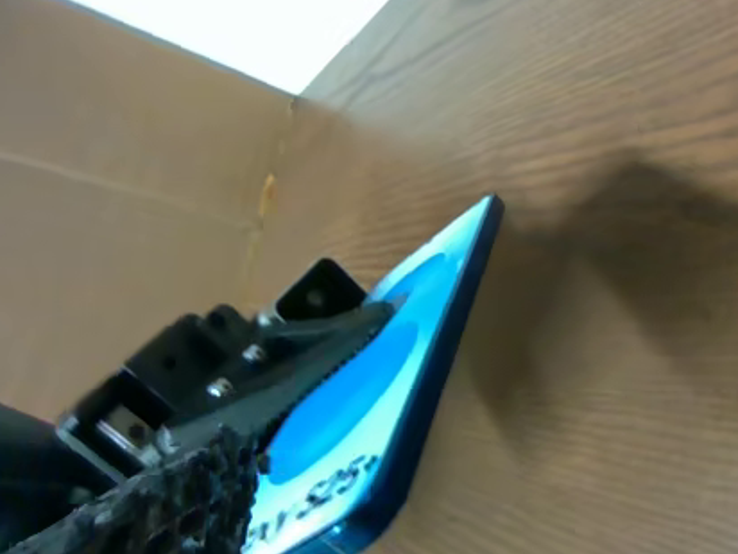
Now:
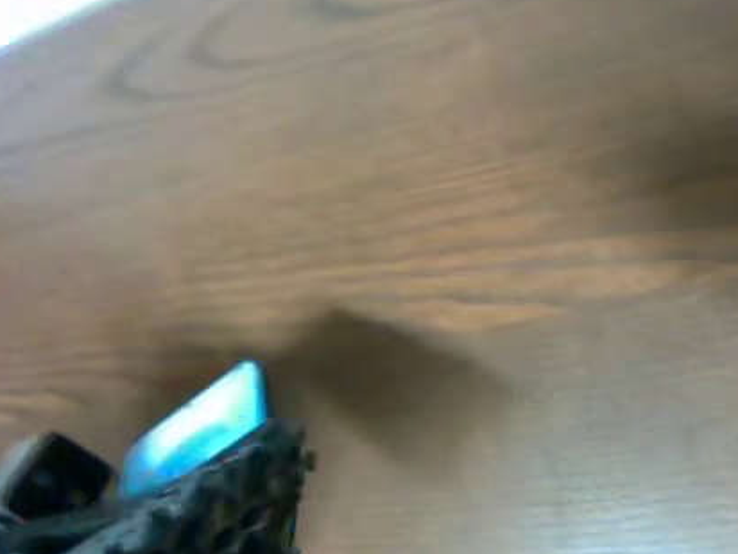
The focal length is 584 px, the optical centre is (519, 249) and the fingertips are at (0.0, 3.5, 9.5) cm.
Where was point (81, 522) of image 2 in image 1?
[309, 329]
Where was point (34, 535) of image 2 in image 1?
[273, 335]
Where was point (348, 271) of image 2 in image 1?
[646, 136]
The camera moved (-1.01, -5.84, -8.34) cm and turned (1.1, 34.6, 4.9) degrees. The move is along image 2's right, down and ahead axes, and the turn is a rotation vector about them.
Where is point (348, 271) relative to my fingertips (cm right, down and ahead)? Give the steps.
In image 1: (646, 136)
Lens distortion: small
Corrected for the turn = (646, 136) rotated by (-1.1, -34.6, -4.9) degrees = (269, 146)
Disparity in y = 146 - 271 = -125 px
Pixels from centre = 146 - 249 = -103 px
Depth = (focal length * move down - pixels from centre * move ahead) / disparity = (584 * (-5.84) - (-103) * (-8.34)) / (-125) = (-3410.56 - 859.02) / (-125) = -4269.58 / (-125) = 34.2 cm
Right of the camera = (x - centre x) * depth / focal length = (348 - 519) * 34.2 / 584 = -10.0 cm
Down from the camera = (y - centre y) * depth / focal length = (271 - 249) * 34.2 / 584 = 1.3 cm
Offset = (right, down, depth) - fingertips = (-10.0, 1.3, 34.2) - (0.0, 3.5, 9.5) = (-10.0, -2.2, 24.7) cm
Between the fingers? no
